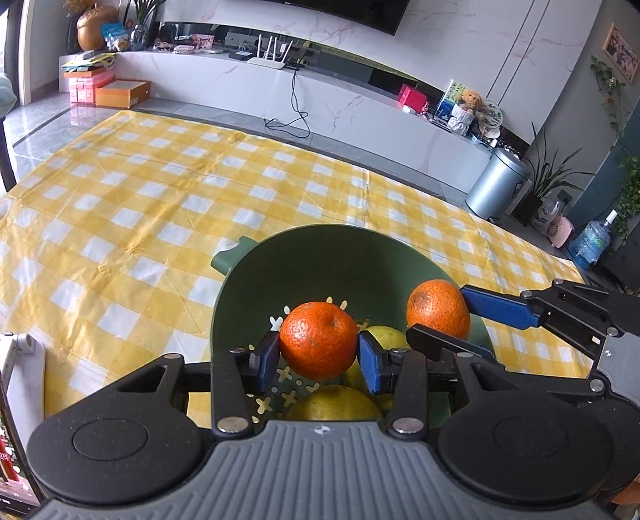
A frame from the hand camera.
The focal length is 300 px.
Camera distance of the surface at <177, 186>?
From the viewpoint of this photo, the surface at <177, 186> is 12.8 inches away.

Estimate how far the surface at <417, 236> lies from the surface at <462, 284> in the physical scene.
Between the surface at <462, 284> and the surface at <417, 236>, the distance is 3.6 inches.

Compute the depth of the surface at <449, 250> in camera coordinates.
The image puts the surface at <449, 250> at a depth of 16.2 inches.

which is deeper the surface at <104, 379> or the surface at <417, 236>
Of the surface at <104, 379> and the surface at <417, 236>, the one sitting further away is the surface at <417, 236>.

